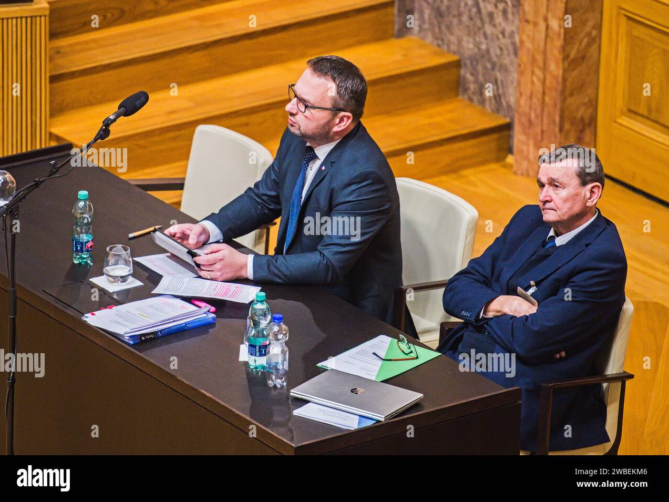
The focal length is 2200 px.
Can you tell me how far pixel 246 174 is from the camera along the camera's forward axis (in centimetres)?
871

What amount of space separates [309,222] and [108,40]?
191 inches

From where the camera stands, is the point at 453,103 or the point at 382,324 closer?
the point at 382,324

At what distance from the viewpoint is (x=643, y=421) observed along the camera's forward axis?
8.17 meters

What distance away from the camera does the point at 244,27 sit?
12.4 m

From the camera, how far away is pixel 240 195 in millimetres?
7937

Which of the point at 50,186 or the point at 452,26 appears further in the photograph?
the point at 452,26

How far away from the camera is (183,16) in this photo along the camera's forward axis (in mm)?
12608

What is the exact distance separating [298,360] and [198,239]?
155 cm

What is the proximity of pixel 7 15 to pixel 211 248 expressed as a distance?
3.91 meters

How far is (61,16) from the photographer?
11.7 meters

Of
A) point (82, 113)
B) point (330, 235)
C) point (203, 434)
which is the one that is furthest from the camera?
point (82, 113)

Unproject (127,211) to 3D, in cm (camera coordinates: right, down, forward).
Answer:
(-74, -14, 786)

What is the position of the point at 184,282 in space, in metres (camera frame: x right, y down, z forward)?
(-0.46, 0.10, 6.74)

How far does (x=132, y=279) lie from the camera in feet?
22.3

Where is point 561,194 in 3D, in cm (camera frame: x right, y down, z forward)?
(67, -17, 644)

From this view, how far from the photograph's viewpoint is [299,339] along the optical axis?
6.17m

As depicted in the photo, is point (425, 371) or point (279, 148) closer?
point (425, 371)

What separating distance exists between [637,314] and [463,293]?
2.98 m

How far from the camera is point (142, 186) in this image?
887 cm

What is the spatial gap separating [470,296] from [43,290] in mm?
1320

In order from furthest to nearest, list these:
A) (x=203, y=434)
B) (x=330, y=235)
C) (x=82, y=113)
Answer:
1. (x=82, y=113)
2. (x=330, y=235)
3. (x=203, y=434)

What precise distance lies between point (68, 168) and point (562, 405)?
2902mm
